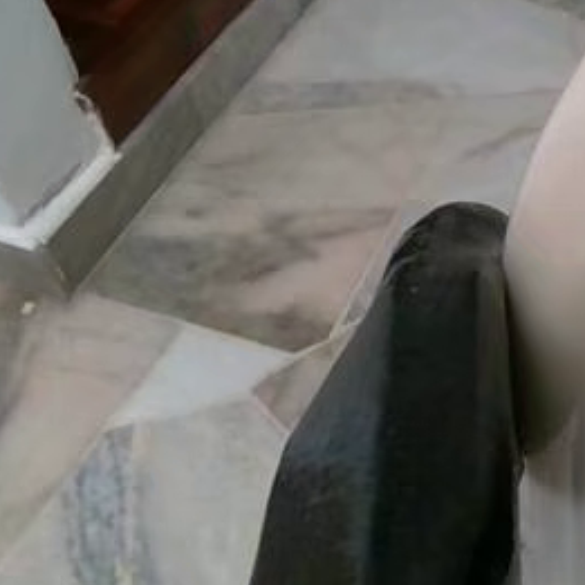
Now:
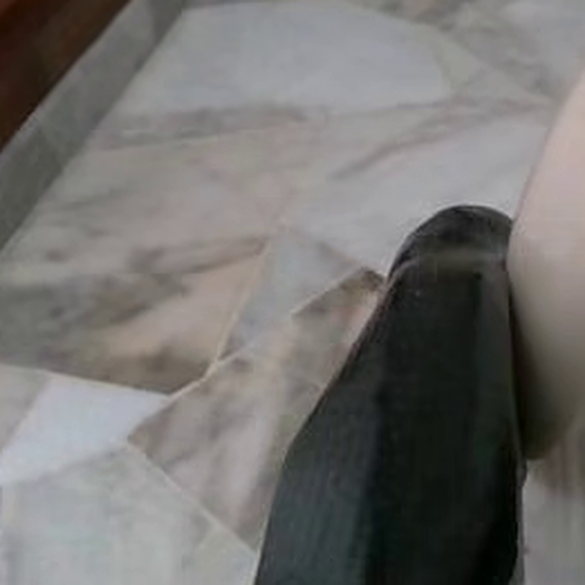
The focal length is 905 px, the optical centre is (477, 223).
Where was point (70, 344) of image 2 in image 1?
[204, 296]
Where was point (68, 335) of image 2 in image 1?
[202, 287]
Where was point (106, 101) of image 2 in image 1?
[250, 68]
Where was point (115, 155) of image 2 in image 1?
[255, 120]
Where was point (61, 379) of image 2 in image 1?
[194, 329]
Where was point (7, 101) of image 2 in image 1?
[162, 62]
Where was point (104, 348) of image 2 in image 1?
[234, 303]
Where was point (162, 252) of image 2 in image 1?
[294, 216]
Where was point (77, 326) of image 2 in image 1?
[211, 280]
